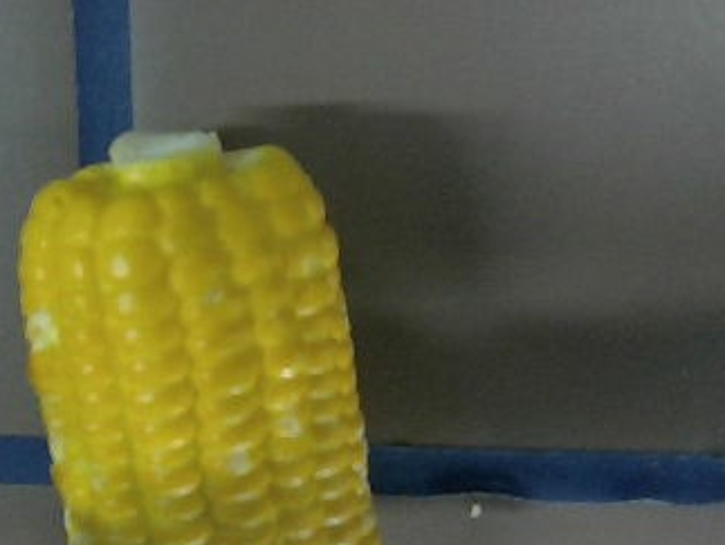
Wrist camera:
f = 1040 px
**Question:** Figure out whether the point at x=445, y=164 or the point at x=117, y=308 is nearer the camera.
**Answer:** point at x=117, y=308

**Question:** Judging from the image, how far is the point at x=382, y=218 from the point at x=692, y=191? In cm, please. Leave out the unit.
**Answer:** 5.3

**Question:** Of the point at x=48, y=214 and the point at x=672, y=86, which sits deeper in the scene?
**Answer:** point at x=672, y=86

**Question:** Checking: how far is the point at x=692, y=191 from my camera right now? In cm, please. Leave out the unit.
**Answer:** 18.6

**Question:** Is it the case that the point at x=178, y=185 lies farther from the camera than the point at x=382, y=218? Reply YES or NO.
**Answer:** NO

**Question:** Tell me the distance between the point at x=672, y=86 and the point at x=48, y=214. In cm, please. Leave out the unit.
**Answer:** 10.6

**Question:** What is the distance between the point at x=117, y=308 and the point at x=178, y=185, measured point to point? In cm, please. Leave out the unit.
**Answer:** 1.8

